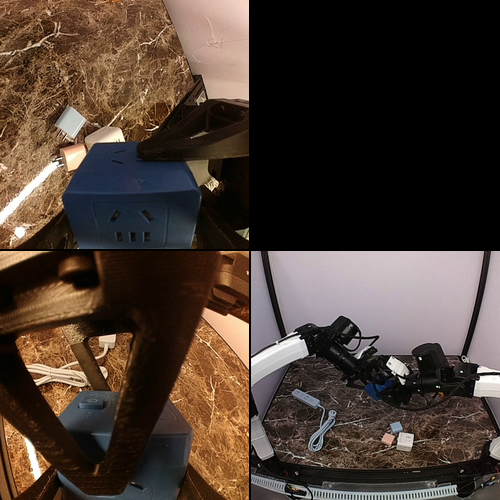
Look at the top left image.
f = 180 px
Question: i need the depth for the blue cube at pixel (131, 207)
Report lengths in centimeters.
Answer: 6.7cm

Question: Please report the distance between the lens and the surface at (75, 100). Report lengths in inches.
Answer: 13.0in

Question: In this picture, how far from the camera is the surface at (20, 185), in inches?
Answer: 10.5in

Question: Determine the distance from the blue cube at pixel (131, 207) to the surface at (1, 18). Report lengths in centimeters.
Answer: 34.0cm

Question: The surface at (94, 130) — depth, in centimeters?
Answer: 36.3cm

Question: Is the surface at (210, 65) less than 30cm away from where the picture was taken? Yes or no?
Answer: no

